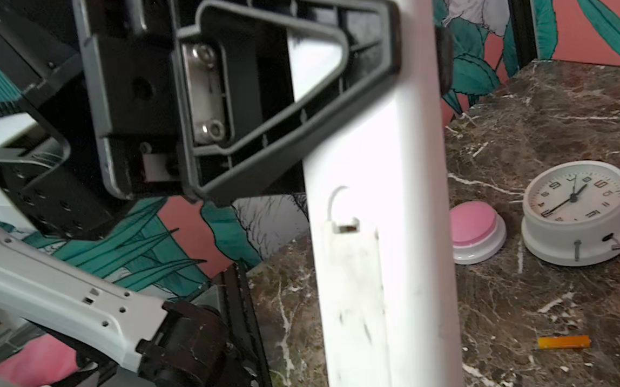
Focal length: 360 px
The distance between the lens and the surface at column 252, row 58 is 13 centimeters.
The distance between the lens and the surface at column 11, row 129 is 28 centimeters.
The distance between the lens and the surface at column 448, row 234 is 9 centimeters.
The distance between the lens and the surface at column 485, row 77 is 78 centimeters.
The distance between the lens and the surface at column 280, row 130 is 12 centimeters.
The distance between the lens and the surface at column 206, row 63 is 13 centimeters.
